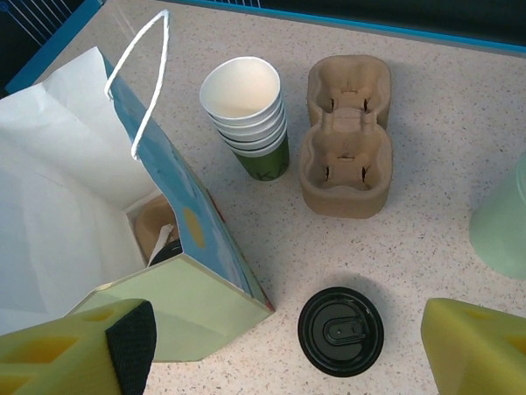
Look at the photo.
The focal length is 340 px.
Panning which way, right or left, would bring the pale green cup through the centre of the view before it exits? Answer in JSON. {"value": "right"}
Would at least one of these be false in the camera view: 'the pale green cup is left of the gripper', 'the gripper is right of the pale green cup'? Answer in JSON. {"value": "yes"}
